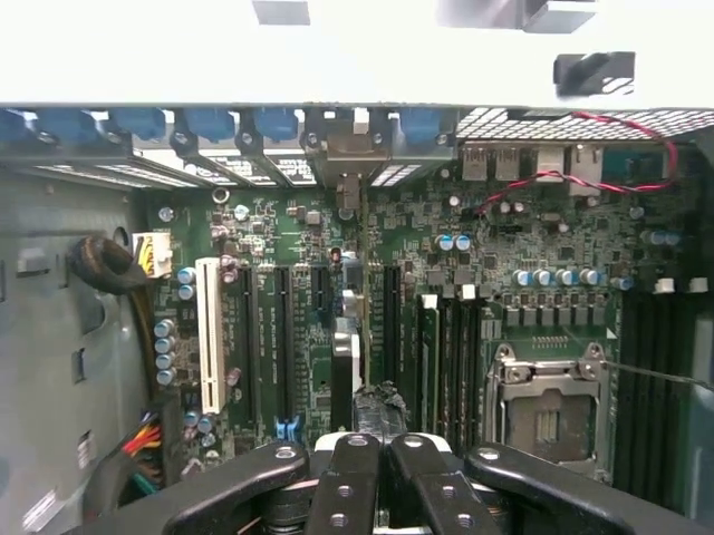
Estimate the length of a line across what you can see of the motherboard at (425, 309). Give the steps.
Physical size ≈ 27.4 cm
Endpoints: (155, 300), (622, 316)
Size in pixels = √((622 - 155)² + (316 - 300)²) = 467 px
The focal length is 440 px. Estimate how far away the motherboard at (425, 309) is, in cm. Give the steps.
Distance = focal length × physical size / size in pixels = 440 × 27.4 / 467 = 25.8 cm
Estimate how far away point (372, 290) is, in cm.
25.2
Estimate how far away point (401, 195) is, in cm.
24.9
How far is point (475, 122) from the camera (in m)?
0.18
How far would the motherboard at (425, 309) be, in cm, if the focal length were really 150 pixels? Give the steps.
Distance = focal length × physical size / size in pixels = 150 × 27.4 / 467 = 8.8 cm
